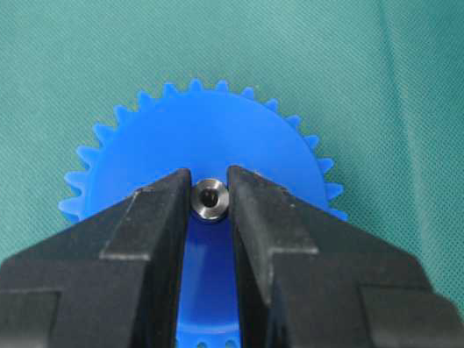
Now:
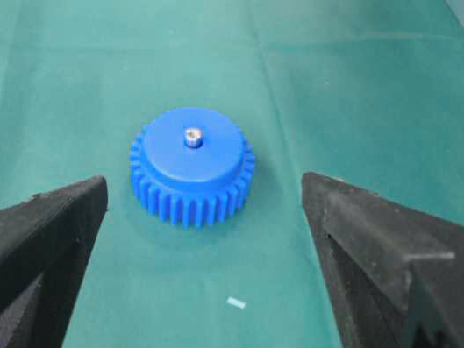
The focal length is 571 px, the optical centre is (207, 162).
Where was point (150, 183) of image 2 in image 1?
hidden
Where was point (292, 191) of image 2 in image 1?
hidden
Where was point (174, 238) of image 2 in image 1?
out of view
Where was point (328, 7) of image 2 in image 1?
out of view
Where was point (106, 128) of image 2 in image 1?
[13, 92]
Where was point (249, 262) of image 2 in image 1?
out of view
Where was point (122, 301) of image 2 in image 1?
out of view
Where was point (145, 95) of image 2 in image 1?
[102, 3]
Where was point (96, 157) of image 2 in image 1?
out of view
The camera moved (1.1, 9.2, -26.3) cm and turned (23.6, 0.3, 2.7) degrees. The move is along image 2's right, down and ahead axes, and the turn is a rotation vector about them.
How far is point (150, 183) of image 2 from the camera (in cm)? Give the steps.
Same point in image 1: hidden, so can't triangulate
Estimated depth ≈ 40.2 cm
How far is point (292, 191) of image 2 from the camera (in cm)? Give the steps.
Same point in image 1: hidden, so can't triangulate
Estimated depth ≈ 43.6 cm
